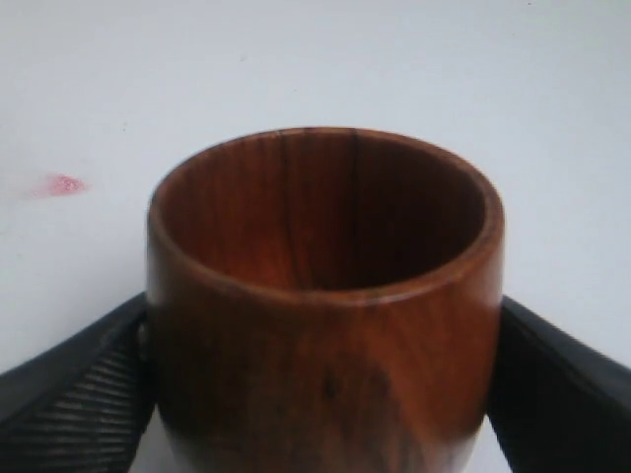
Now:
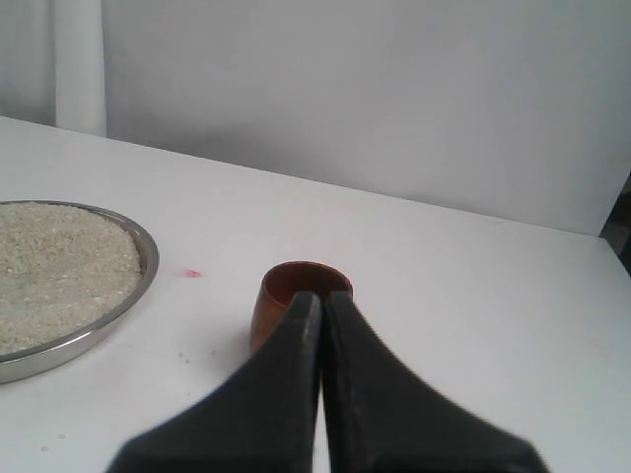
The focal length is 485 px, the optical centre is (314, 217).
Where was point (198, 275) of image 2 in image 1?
[77, 187]
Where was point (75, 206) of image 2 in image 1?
out of view
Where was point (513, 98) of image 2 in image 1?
out of view
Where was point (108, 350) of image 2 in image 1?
out of view
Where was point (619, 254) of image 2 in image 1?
out of view
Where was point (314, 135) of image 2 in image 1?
out of view
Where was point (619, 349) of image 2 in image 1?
out of view
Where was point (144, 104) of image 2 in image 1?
out of view
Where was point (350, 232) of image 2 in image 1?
[406, 34]
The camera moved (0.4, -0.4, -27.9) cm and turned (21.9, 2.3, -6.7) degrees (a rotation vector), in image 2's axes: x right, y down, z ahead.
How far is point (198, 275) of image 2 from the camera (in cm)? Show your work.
Match in image 1: (77, 187)
Lens distortion: small
With the camera's turn undone = (77, 187) rotated by (-21.9, -2.3, 6.7) degrees = (36, 347)
Parallax in x = 36 - 198 = -162 px
Pixels from centre = 36 - 314 = -278 px
Depth = (focal length · move right - pixels from centre · move ahead) / parallax = (485 · 0.4 - (-278) · (-27.9)) / (-162) = (194 - 7756.2) / (-162) = -7562.2 / (-162) = 46.7 cm
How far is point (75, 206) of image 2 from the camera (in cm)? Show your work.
Match in image 1: out of view, so can't triangulate
Estimated depth ≈ 49.0 cm
